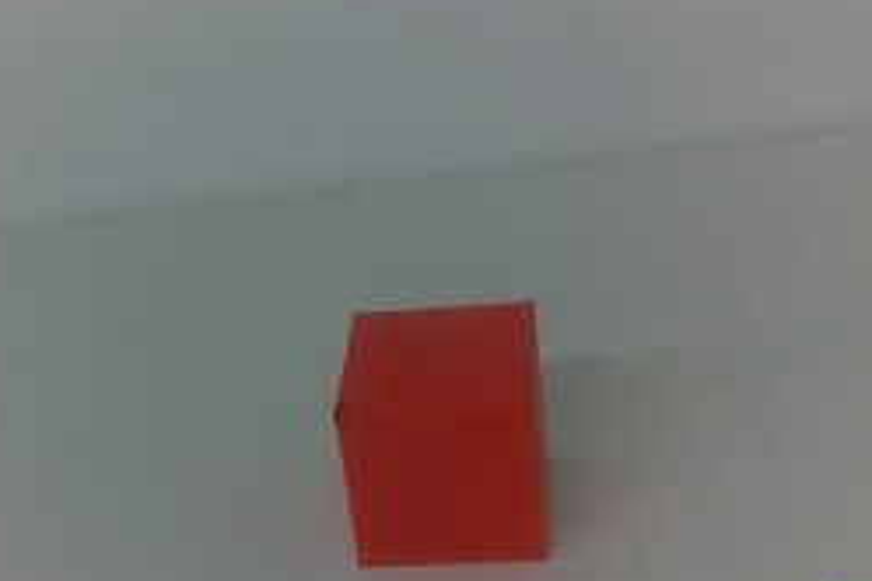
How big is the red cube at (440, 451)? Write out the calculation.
Real size ≈ 6.9 cm
Edges: (431, 308), (448, 563)
Size in the image = √((448 - 431)² + (563 - 308)²) = 256 px
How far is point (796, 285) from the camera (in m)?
0.517
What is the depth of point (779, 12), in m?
0.595
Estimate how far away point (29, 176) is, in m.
0.634
